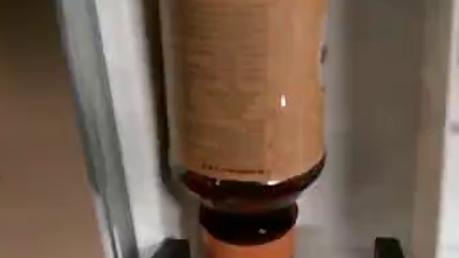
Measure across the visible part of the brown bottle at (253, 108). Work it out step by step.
Actual size: about 4.0 cm
Endpoints: (169, 108), (323, 108)
Apparent size = 323 - 169 = 154 px
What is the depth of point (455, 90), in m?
0.162
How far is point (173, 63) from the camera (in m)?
0.128
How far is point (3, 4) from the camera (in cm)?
24.2
